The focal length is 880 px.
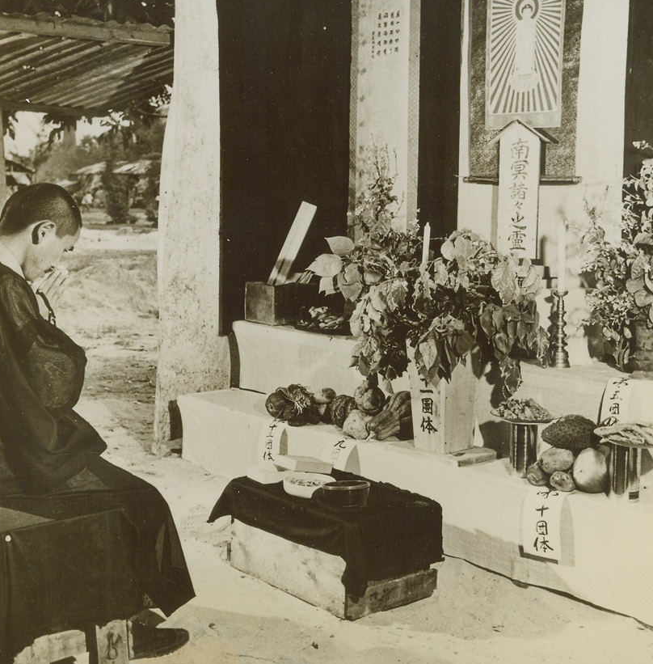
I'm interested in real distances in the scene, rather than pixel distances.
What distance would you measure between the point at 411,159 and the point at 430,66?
505mm

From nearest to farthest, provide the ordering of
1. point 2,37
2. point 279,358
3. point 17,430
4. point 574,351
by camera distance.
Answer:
1. point 17,430
2. point 2,37
3. point 574,351
4. point 279,358

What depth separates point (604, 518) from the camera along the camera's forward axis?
324 cm

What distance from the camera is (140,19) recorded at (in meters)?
3.95

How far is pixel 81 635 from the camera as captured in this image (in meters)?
2.63

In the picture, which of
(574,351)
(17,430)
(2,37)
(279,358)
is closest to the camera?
(17,430)

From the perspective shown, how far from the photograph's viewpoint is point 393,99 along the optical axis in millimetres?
4908

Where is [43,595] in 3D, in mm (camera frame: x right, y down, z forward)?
(-827, 769, 2553)

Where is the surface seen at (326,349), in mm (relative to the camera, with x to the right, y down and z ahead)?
(-3, 95, 4693)

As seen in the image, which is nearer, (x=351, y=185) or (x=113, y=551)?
(x=113, y=551)

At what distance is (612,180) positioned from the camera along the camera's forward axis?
4116 millimetres

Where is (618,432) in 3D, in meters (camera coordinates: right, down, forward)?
(1.09, 0.37, 3.29)

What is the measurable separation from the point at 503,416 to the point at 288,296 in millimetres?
1852

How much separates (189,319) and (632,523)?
268 centimetres

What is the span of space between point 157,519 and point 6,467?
1.66 feet

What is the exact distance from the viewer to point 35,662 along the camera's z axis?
99.4 inches

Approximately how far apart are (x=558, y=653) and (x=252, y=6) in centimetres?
366

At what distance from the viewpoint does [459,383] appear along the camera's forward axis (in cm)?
382

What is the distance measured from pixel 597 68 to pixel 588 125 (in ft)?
0.86

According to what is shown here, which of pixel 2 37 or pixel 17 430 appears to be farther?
pixel 2 37

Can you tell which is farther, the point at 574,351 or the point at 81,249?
the point at 574,351

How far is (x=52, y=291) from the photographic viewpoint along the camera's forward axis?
282 centimetres

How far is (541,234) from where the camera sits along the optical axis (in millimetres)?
4421
